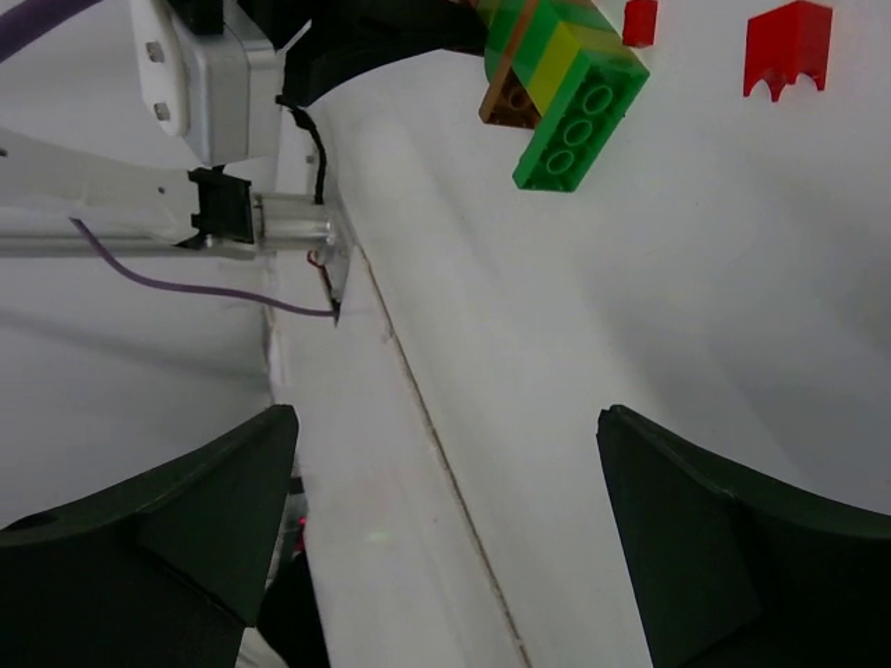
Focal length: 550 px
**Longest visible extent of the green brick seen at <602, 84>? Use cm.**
About 6.6 centimeters, I think.

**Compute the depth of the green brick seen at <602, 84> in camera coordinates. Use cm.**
21.2 centimeters or so.

